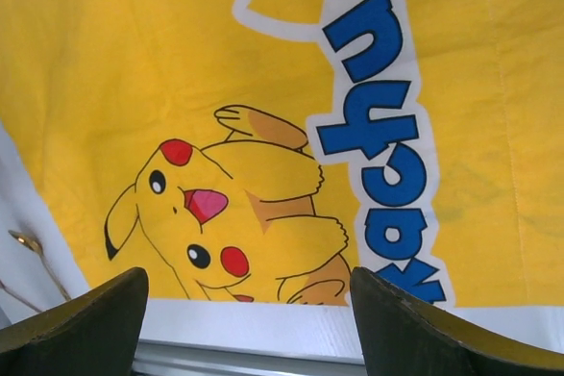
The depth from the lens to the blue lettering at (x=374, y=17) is 0.226 metres.
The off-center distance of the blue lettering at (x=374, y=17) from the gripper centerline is 0.075 metres to the right.
